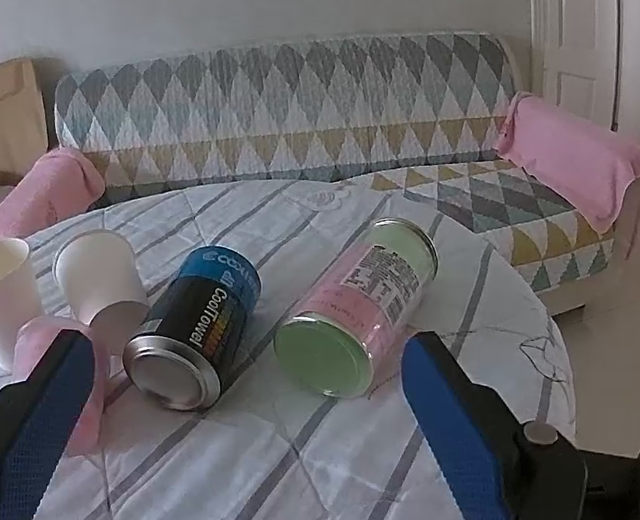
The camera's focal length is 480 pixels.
Is the surface at (x=560, y=191) further away from the camera than the surface at (x=378, y=268)? yes
what depth is the surface at (x=575, y=75) at
Report lengths in meters. Digits only. 2.4
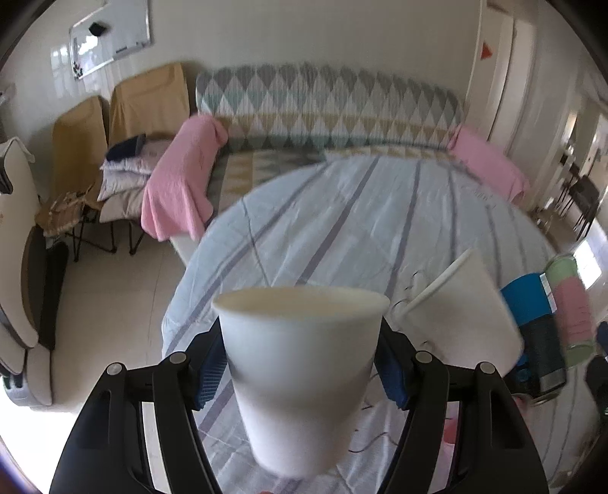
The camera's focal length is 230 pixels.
Is the surface at (x=359, y=391) further away from the camera than the surface at (x=244, y=206)? no
what depth is the surface at (x=237, y=125) at
Report lengths in meters. Digits only. 1.0
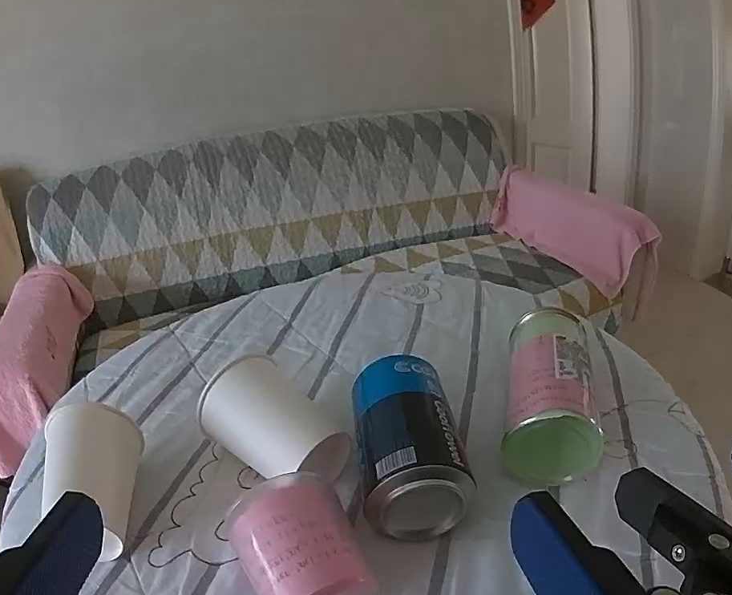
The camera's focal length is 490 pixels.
Is the surface at (x=632, y=119) further away from the camera than the surface at (x=454, y=9)? yes
what depth is the surface at (x=233, y=250) at
Report lengths in meters. Digits only. 1.4
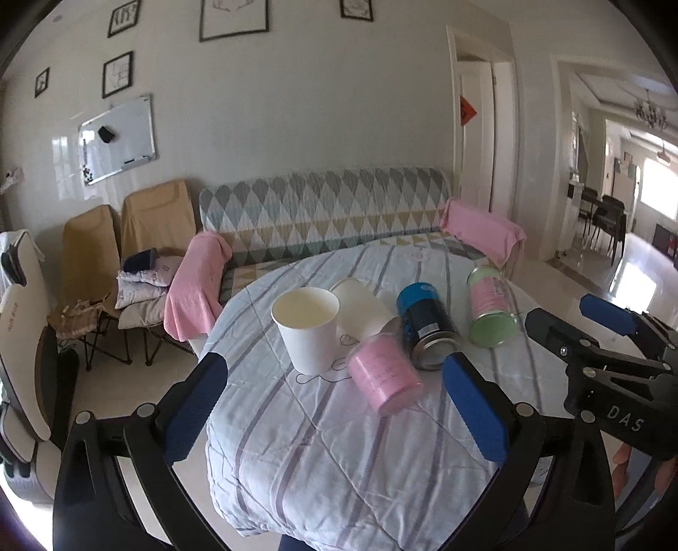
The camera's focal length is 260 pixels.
Is the surface at (x=518, y=321) further away from the camera than the surface at (x=351, y=143)? no
what depth is the surface at (x=115, y=353) at
Report lengths in meters. Digits only. 1.2
